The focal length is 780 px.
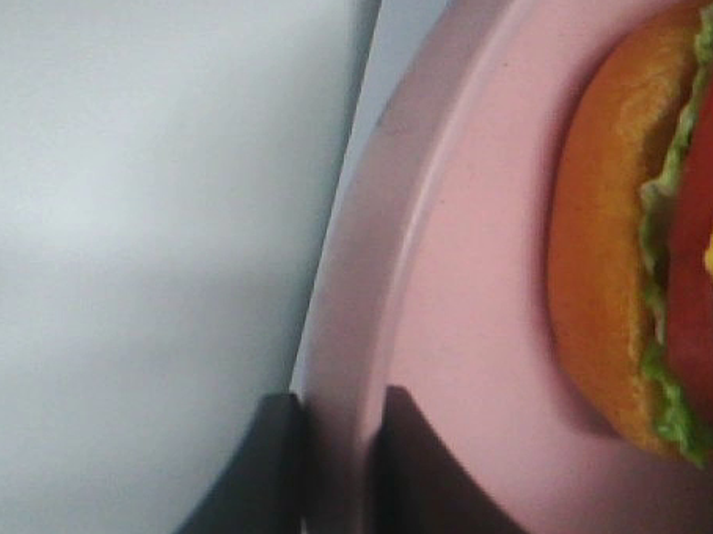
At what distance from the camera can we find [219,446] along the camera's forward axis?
25.5 centimetres

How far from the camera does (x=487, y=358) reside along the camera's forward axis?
0.163 meters

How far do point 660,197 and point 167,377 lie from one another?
0.149 metres

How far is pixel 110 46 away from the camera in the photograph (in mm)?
204

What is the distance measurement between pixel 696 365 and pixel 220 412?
0.147 meters

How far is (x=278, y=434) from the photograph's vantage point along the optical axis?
4.01 inches

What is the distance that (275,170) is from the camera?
24.5cm

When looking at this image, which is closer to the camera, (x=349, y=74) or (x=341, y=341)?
(x=341, y=341)

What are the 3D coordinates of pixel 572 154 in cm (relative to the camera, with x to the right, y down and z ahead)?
(4.5, -2.4, 16.7)

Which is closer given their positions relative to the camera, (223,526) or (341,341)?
(223,526)

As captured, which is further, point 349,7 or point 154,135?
point 349,7

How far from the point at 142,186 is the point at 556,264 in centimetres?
11.6

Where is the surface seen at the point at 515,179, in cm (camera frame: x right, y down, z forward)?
(3.2, -1.8, 16.2)

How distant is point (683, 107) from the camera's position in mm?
159

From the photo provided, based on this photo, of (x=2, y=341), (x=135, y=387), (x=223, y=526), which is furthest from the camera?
(x=135, y=387)

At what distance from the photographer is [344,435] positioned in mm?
102

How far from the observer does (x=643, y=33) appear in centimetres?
16.7

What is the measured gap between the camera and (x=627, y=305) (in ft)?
0.537

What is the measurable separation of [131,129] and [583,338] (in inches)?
5.08

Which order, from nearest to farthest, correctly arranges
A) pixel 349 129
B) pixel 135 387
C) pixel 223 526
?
pixel 223 526 < pixel 135 387 < pixel 349 129

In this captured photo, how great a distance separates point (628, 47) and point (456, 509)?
117 mm

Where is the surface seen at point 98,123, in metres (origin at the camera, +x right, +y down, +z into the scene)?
(-0.069, -0.038, 0.206)

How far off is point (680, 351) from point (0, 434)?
0.170 metres
